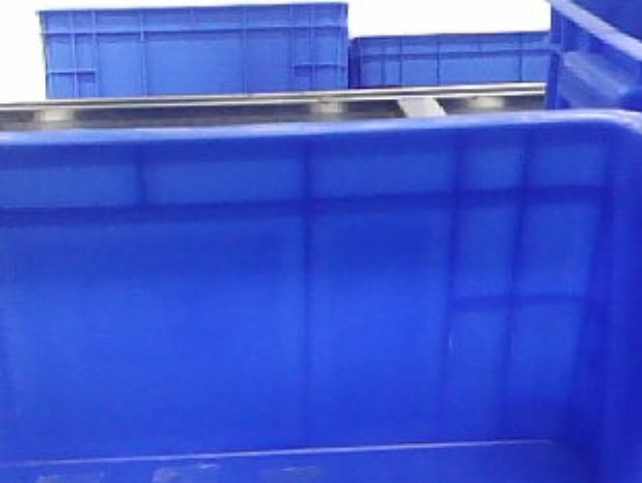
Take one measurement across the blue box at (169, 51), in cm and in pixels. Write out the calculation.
Actual span ≈ 35.1 cm
Endpoints: (45, 55), (347, 46)
Span in pixels = √((347 - 45)² + (55 - 46)²) = 302 px
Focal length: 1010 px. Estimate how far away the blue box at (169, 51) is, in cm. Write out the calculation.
Distance from the camera = focal length × actual span / span in pixels = 1010 × 35.1 / 302 = 117.4 cm
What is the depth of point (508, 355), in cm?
44.6
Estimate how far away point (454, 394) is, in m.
0.455
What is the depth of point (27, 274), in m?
0.420
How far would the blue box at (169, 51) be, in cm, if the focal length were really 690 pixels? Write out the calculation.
Distance from the camera = focal length × actual span / span in pixels = 690 × 35.1 / 302 = 80.2 cm
